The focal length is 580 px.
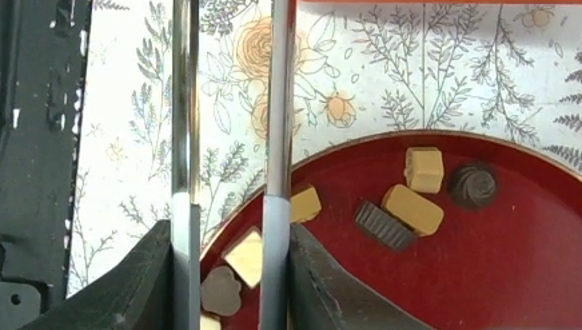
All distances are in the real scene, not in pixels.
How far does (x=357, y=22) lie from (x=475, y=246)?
15.0cm

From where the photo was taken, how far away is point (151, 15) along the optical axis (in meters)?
0.340

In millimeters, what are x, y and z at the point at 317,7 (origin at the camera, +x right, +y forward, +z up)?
(15, 349, 94)

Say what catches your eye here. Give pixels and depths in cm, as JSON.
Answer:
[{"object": "round red plate", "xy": [530, 266], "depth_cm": 35.3}]

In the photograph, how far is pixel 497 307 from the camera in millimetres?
351

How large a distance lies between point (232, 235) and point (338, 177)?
0.232 feet

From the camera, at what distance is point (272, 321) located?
11.9 cm

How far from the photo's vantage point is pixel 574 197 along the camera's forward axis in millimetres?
345

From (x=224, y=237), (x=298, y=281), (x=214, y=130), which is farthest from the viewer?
(x=214, y=130)

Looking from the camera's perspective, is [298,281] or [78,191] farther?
[78,191]

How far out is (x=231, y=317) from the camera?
329 mm

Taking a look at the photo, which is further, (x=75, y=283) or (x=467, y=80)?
(x=467, y=80)

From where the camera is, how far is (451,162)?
13.61 inches

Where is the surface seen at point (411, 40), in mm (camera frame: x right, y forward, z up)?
(71, 354, 74)

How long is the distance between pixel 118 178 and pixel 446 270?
201 mm

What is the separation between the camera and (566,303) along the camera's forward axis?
0.355 meters

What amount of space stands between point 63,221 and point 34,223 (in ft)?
0.057

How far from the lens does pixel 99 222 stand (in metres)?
0.334
